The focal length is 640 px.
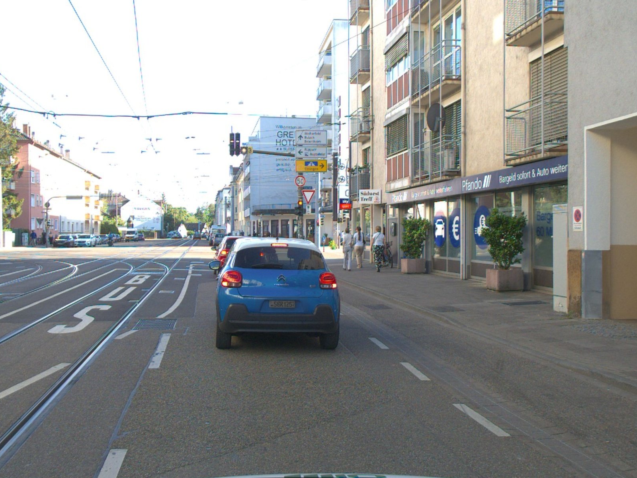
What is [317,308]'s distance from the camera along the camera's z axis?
827 centimetres

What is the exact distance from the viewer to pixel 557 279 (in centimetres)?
1206

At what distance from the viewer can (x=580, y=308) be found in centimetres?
1125

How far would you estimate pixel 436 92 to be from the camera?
67.5ft

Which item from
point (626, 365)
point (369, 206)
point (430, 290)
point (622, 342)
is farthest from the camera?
point (369, 206)

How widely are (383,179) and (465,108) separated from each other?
9.14m

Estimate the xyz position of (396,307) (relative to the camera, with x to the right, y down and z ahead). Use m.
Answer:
(1.71, 1.43, 14.16)

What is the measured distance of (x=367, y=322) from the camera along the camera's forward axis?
39.5 ft

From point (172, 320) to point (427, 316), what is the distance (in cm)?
484

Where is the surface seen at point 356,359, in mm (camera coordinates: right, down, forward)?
(488, 1480, 8355)

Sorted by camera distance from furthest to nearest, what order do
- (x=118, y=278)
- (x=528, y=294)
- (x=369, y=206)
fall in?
(x=369, y=206)
(x=118, y=278)
(x=528, y=294)

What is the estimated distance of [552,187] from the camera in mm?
15754

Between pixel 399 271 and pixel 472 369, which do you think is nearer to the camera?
pixel 472 369

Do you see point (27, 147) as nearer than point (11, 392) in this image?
No

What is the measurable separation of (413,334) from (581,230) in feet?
11.4

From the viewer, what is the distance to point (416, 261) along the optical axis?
22.4 meters

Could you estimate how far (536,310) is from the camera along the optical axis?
12.1 metres

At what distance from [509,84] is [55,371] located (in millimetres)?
13557

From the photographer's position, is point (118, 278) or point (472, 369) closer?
point (472, 369)

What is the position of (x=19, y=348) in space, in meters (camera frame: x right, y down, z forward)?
(-3.99, 1.39, 8.50)

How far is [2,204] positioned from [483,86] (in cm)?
6133

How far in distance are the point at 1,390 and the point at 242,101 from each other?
39942 mm

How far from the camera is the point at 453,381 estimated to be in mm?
7040
